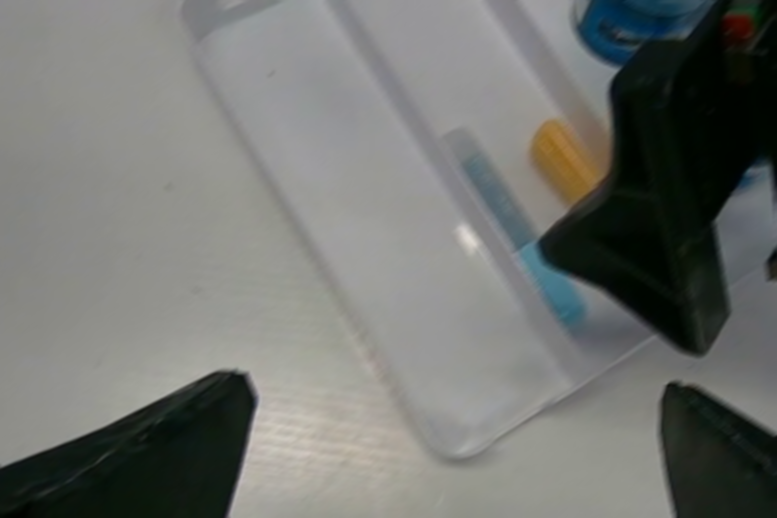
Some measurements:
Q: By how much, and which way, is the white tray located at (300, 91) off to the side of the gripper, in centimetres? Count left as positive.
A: 9.2
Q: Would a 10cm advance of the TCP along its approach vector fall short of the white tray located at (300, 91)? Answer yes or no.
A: Yes.
